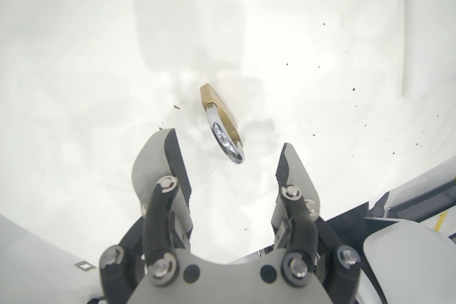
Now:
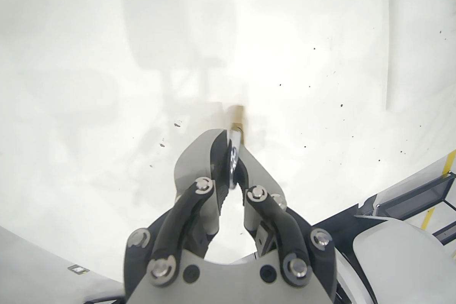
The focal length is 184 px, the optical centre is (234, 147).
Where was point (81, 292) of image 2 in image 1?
[87, 289]
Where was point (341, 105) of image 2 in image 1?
[353, 89]
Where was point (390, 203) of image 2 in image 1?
[401, 206]
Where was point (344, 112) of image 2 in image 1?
[356, 98]
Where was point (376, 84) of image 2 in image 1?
[391, 66]
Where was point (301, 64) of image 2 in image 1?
[309, 42]
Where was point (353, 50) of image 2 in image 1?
[366, 27]
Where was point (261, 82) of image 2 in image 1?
[267, 61]
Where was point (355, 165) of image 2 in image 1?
[367, 157]
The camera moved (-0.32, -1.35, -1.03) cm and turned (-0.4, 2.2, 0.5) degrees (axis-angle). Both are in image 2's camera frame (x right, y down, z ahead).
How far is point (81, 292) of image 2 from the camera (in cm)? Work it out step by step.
In image 1: (87, 289)
Lens distortion: too large to triangulate
Depth by eye: about 147.0 cm
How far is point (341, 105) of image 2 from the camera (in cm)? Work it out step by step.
In image 1: (353, 89)
Lens distortion: small
Without the rotation = (353, 89) rotated by (0.4, -2.2, -0.5) degrees = (343, 88)
Parallax in y = 88 - 105 = -17 px
Pixels from centre = 88 - 147 = -59 px
Depth = (focal length * move down - pixels from centre * move ahead) / parallax = (184 * (-1.35) - (-59) * (-1.03)) / (-17) = (-248.4 - 60.77) / (-17) = -309.17 / (-17) = 18.2 cm
